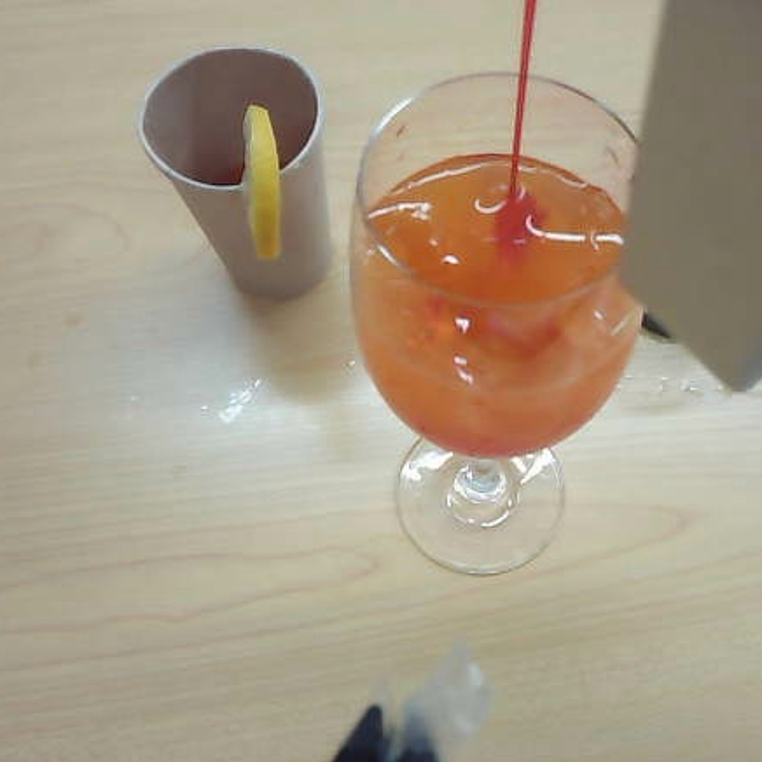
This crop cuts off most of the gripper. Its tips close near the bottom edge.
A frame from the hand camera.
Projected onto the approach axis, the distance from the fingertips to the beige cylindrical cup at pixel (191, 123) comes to 29.7 cm.
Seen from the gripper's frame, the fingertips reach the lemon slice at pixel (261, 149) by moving 6.4 cm to the left, 2.8 cm up and 22.1 cm forward.
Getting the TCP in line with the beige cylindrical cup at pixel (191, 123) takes 11.3 cm to the left and 2.5 cm up.
